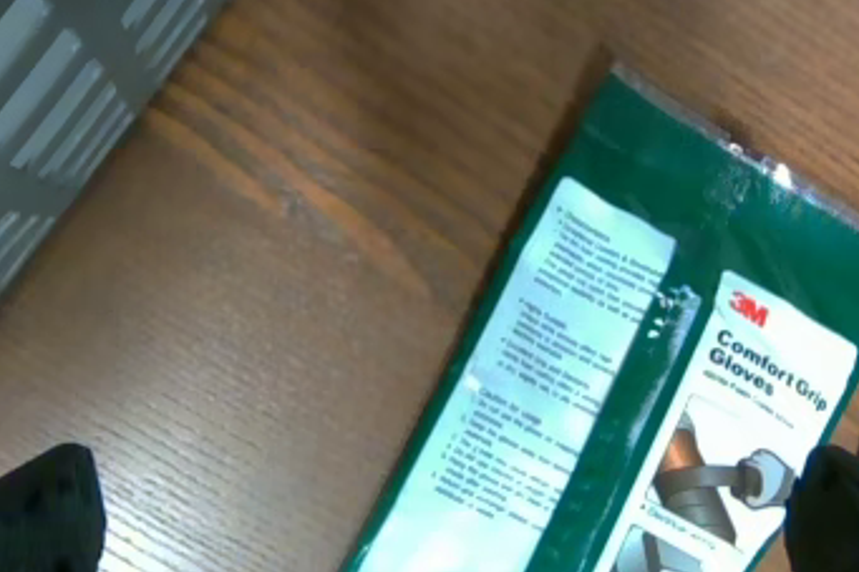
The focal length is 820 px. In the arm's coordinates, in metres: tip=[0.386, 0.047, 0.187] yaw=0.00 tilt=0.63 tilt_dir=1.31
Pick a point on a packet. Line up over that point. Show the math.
Packet: at (671, 336)
Spot straight below the gripper: (335, 378)
Error right in the picture ≈ 0.115 m
Error up in the picture ≈ 0.016 m
Picture right, in the arm's axes = (cos(yaw), sin(yaw)) = (cos(0.00), sin(0.00)) = (1.000, 0.000)
Picture up, in the arm's axes = (-sin(yaw), cos(yaw)) = (0.000, 1.000)
Move = error right × picture right + error up × picture up = 0.115 × (1.000, 0.000) + 0.016 × (0.000, 1.000) = (0.115, 0.016) m
Goal = tip + move = (0.386, 0.047) + (0.115, 0.016) = (0.501, 0.063) m
Length of the move = √(0.115² + 0.016²) = 0.116 m
Lined up to begin with (within 0.02 m)? 0.116 ≥ 0.02, so no
